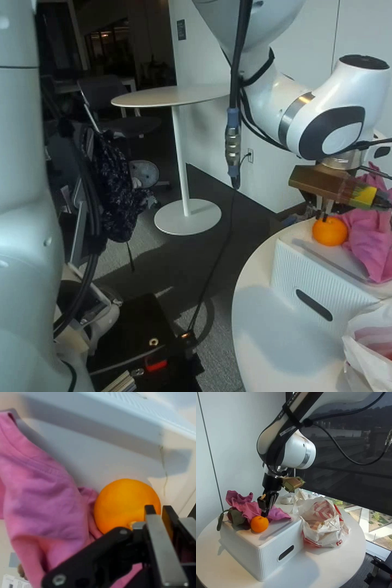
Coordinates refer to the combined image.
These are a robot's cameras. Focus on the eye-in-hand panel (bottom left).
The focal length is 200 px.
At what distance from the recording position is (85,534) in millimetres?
220

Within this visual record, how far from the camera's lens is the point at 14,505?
19.5 cm

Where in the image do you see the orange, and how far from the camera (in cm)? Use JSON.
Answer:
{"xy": [122, 500], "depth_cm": 22.1}

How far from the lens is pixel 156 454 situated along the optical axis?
218 millimetres

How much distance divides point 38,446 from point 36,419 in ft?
0.093

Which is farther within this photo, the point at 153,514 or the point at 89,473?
the point at 89,473

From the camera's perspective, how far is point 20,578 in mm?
254

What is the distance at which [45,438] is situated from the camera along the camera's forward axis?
0.207 meters

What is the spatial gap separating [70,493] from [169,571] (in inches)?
5.62

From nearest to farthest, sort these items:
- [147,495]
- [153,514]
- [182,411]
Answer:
[153,514]
[147,495]
[182,411]

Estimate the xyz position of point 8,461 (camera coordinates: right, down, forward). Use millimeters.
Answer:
(-80, -26, 193)

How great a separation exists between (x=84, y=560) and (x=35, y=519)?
118 millimetres

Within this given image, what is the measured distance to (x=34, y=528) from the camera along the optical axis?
0.199m

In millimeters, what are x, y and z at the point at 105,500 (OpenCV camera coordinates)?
(9, 12, 230)

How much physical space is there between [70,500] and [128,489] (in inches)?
2.58

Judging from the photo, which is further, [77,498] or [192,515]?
[192,515]

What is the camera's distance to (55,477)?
197 millimetres

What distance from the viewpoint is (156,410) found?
0.224m
